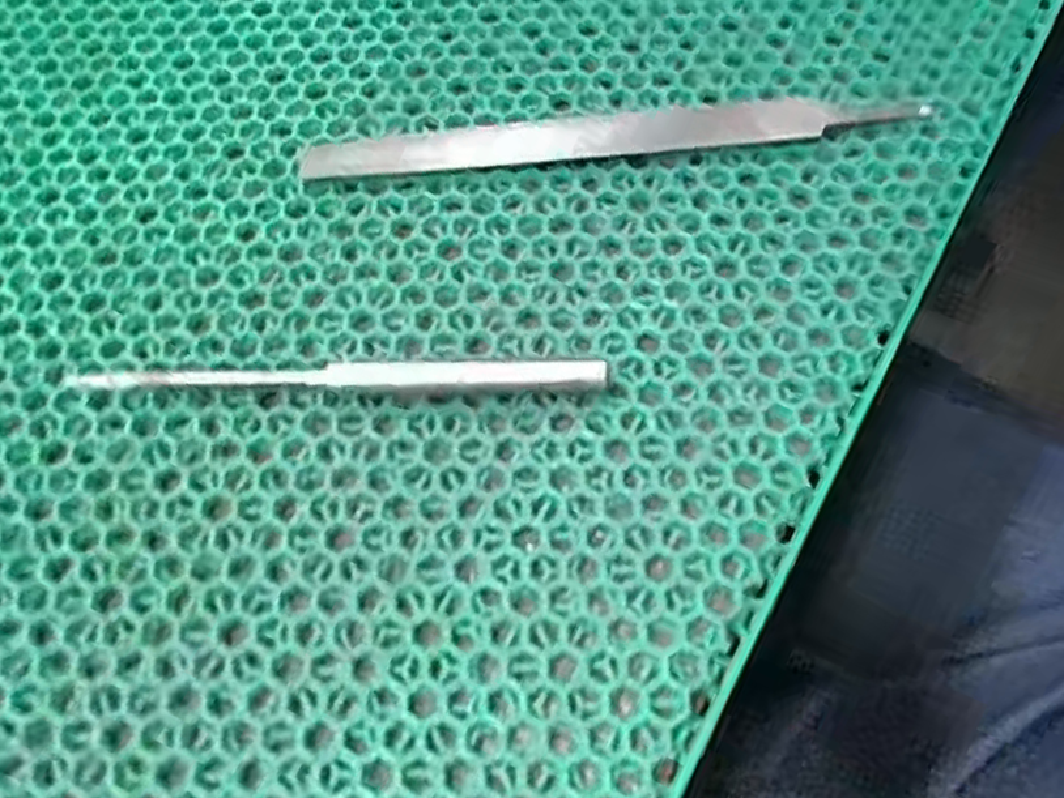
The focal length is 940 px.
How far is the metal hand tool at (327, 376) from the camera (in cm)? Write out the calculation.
Edge pixels: (67, 379), (607, 376)
True span parallel to the image plane: about 18.5 cm
Span in pixels = sqrt((607 - 67)^2 + (379 - 376)^2) = 540 px
Distance from the camera = focal length * true span / span in pixels = 940 * 18.5 / 540 = 32.2 cm
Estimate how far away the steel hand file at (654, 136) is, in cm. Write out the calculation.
Edge pixels: (299, 165), (931, 107)
True span parallel to the image plane: about 24.7 cm
Span in pixels = sqrt((931 - 299)^2 + (165 - 107)^2) = 635 px
Distance from the camera = focal length * true span / span in pixels = 940 * 24.7 / 635 = 36.6 cm
